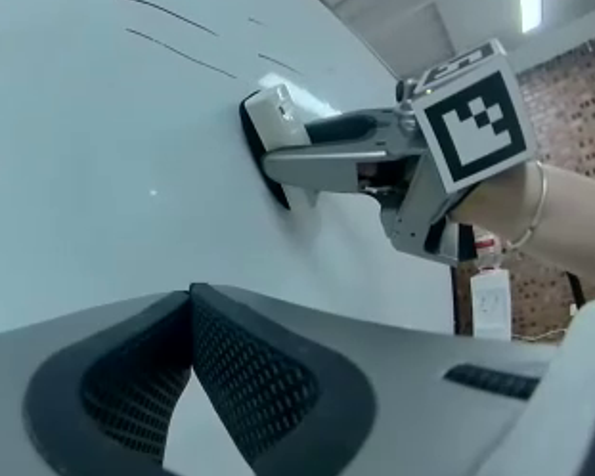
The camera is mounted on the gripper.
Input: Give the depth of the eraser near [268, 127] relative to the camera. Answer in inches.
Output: 9.0 in.
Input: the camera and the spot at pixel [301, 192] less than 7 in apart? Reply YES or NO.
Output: NO.
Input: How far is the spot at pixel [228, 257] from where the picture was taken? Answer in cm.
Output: 21.7 cm.
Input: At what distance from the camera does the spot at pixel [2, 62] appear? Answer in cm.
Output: 8.1 cm.
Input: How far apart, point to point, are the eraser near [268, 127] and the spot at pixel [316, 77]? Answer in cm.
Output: 22.8 cm.
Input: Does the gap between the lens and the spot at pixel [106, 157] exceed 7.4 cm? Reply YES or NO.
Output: YES.
